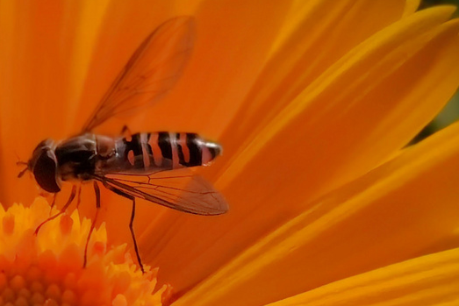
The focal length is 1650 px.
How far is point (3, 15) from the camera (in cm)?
9.3
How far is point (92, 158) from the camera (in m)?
0.097
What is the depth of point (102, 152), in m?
0.098
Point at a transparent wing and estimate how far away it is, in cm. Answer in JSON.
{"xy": [168, 190], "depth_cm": 9.5}
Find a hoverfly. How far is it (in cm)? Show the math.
Location: (142, 150)
Edges: (83, 257), (193, 20)
Span in the image = √((193 − 83)² + (257 − 20)²) = 261 px
Physical span ≈ 1.5 cm
Depth = focal length × physical span ÷ span in the image = 1650 × 1.5 ÷ 261 = 9.5 cm
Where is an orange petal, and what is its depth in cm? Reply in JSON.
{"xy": [393, 209], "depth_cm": 8.3}
